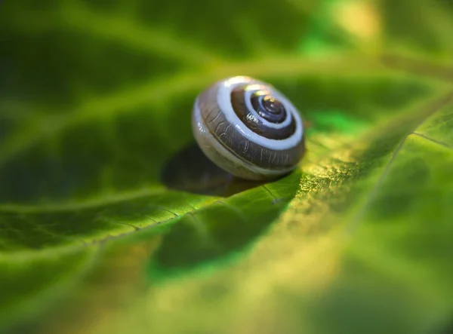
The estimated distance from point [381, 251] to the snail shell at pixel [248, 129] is 3.1 cm.
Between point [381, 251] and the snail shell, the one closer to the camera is point [381, 251].
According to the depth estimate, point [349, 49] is 11.4 cm from the camera.
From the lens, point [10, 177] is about 10.0 cm away.
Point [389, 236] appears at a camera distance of 7.6 cm.
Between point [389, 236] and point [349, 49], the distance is 4.7 cm.
